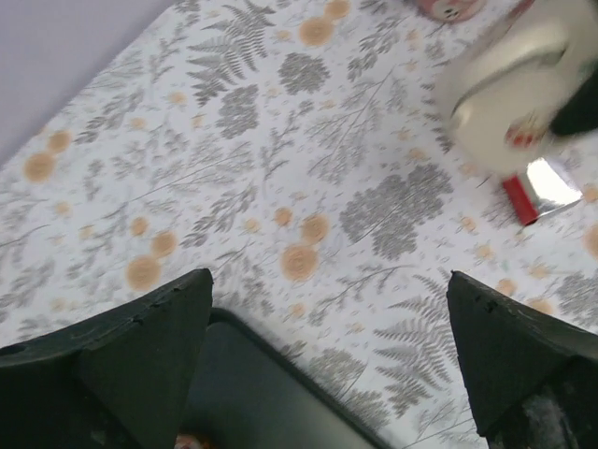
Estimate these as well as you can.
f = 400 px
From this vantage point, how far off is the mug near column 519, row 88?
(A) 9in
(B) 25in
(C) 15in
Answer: (A) 9in
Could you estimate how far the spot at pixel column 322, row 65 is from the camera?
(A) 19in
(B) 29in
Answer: (A) 19in
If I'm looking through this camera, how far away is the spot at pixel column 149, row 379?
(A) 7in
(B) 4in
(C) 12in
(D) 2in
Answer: (B) 4in
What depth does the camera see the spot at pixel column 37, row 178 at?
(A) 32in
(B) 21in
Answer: (B) 21in
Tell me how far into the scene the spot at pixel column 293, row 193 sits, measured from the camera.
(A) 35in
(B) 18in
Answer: (B) 18in
